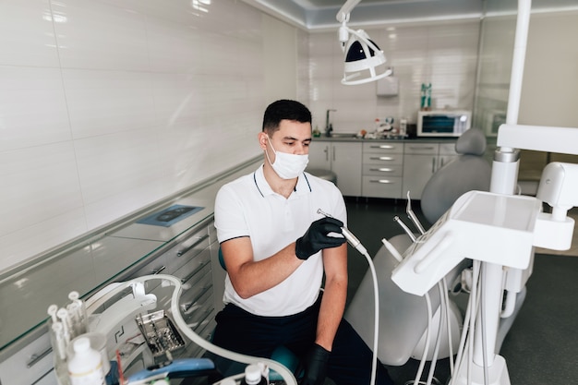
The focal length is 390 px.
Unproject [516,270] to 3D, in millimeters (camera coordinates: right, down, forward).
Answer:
(1046, 361, 1780)

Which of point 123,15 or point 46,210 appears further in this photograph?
point 123,15

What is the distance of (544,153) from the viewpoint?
14.8ft

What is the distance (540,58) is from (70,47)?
12.1 feet

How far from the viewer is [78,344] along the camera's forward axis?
29.4 inches

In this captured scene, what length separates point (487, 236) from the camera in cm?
85

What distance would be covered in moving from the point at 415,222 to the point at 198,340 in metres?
0.78

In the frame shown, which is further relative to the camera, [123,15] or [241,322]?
[123,15]

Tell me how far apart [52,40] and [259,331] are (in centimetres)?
149

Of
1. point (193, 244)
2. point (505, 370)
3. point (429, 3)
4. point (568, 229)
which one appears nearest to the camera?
point (568, 229)

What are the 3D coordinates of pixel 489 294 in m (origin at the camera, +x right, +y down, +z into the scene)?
(0.68, 0.35, 1.31)

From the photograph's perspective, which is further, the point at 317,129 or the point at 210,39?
the point at 317,129

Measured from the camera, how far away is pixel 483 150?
8.50 ft

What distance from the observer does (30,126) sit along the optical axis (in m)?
1.54

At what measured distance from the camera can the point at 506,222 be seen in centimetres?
87

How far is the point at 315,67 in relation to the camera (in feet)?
17.9

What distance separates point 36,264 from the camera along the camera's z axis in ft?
4.97

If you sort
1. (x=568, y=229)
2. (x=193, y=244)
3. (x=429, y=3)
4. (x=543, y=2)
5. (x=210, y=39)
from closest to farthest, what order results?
(x=568, y=229) → (x=193, y=244) → (x=210, y=39) → (x=543, y=2) → (x=429, y=3)

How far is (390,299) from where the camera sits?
198cm

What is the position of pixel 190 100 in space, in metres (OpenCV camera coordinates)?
(-0.68, -0.64, 2.68)

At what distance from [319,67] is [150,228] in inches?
164

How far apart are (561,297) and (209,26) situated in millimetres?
3343

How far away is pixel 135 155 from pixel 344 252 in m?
1.29
